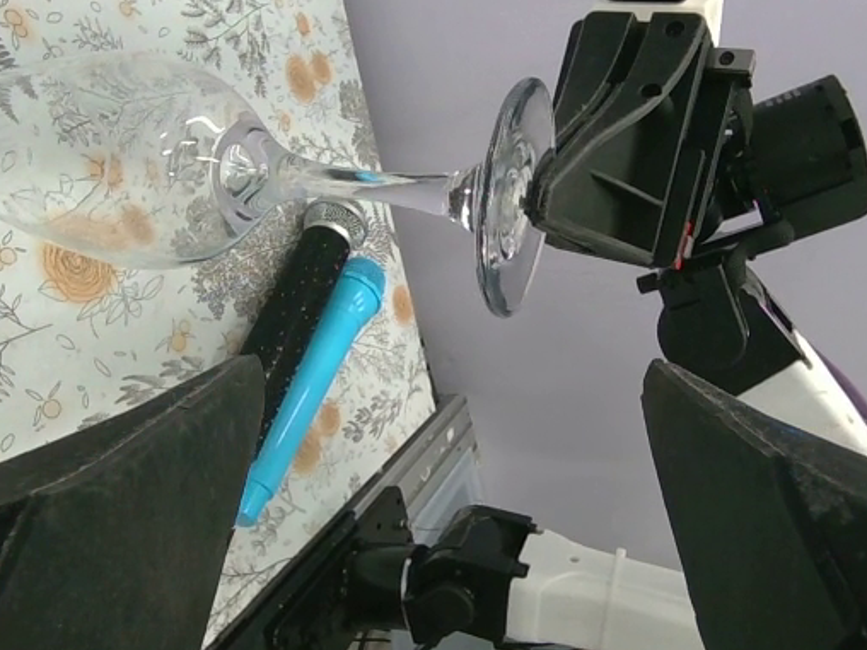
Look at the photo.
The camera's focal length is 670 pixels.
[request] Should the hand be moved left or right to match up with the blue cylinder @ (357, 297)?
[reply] Left, as far as I can tell.
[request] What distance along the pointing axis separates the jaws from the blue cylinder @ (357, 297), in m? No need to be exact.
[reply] That'd be 0.25 m.
